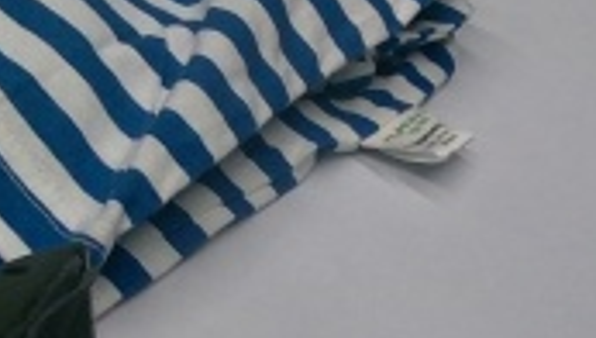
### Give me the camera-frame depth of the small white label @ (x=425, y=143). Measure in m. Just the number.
0.222

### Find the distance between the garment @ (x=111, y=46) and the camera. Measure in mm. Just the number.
197

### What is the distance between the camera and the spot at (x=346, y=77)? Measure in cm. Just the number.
24.0

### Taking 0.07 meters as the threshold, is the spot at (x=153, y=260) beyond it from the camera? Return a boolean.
True

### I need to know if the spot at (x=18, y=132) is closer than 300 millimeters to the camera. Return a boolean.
True

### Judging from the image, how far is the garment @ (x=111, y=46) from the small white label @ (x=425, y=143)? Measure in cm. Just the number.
9.2

